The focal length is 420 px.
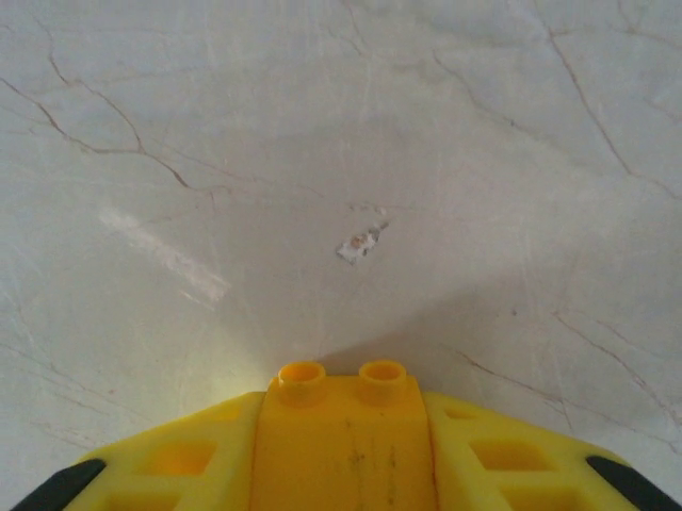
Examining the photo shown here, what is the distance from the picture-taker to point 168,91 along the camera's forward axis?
0.082 m

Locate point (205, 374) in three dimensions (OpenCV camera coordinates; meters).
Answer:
(-0.030, 0.027, 0.094)

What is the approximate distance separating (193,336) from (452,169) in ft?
0.215

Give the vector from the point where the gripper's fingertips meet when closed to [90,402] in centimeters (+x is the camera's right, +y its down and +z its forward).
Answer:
(-5.9, -0.1, 0.5)

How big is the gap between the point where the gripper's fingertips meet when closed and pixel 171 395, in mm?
40

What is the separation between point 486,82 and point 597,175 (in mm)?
29

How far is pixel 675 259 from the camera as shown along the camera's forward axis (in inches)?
3.31

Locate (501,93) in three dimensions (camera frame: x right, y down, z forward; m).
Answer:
(0.031, -0.031, 0.079)

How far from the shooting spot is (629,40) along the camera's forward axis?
0.249ft

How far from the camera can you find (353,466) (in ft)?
0.252

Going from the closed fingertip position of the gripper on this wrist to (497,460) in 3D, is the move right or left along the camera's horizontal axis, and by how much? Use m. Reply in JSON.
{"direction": "right", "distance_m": 0.026}

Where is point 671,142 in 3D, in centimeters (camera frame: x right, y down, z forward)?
(6.4, -2.2, 7.9)

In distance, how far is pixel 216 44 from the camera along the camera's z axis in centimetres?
7.9

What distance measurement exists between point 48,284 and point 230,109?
56 millimetres

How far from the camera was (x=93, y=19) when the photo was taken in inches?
3.13

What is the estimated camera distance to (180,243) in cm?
8.8

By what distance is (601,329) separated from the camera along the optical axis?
0.088m

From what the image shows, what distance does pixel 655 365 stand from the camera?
8.9 cm

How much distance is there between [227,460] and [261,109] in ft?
0.205

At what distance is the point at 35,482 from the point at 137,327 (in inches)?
2.03

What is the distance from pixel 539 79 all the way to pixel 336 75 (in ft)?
0.126
